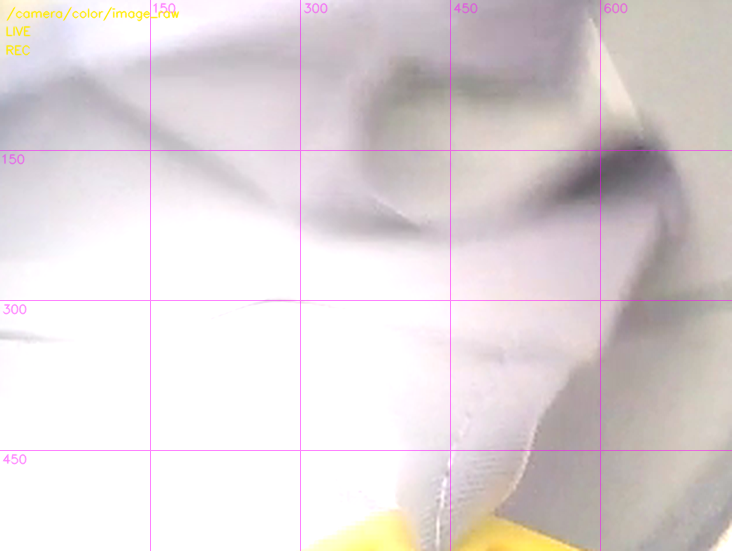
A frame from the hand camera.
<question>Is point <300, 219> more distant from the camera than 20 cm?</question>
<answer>yes</answer>
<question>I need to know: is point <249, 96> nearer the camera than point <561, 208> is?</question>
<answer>no</answer>
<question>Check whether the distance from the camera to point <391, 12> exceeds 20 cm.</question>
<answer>yes</answer>
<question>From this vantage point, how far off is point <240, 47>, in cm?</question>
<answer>approx. 35.8 cm</answer>
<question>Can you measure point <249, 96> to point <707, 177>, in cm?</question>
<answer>approx. 17.4 cm</answer>
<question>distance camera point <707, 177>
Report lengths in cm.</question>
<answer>approx. 25.0 cm</answer>
